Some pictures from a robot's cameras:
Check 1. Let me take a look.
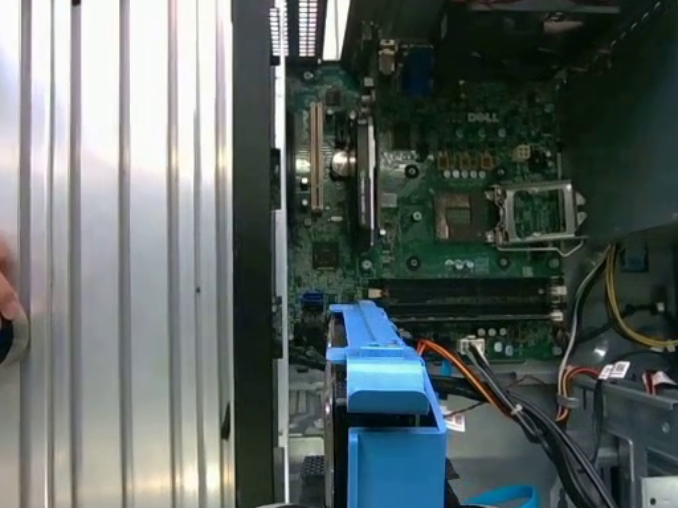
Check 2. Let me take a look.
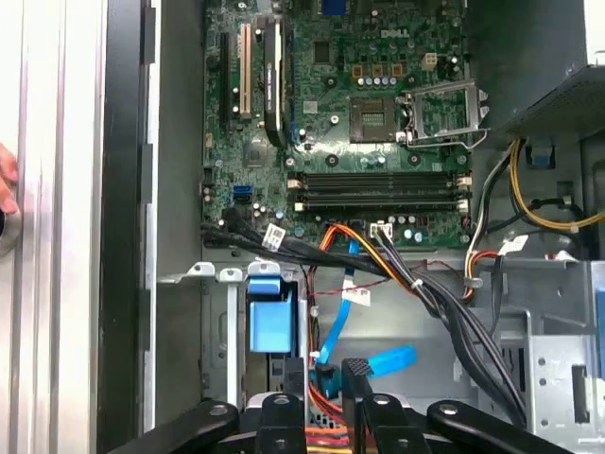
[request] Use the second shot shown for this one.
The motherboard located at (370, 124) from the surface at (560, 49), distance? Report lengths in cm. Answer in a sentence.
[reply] The estimated distance from the surface at (560, 49) to the motherboard located at (370, 124) is 15.3 centimeters.
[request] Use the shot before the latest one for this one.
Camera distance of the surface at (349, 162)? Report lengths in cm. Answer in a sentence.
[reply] The picture puts the surface at (349, 162) at a depth of 41.8 centimeters.
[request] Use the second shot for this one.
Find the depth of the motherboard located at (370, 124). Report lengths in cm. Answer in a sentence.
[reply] The motherboard located at (370, 124) has a depth from the camera of 34.9 centimeters.
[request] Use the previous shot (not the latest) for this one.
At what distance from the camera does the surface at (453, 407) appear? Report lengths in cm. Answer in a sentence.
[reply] From where the picture was taken, the surface at (453, 407) is about 37.4 centimeters away.
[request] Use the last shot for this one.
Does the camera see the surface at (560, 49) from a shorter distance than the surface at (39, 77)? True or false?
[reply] True.
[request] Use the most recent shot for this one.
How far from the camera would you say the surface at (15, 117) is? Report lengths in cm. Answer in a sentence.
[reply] From where the picture was taken, the surface at (15, 117) is about 38.6 centimeters away.
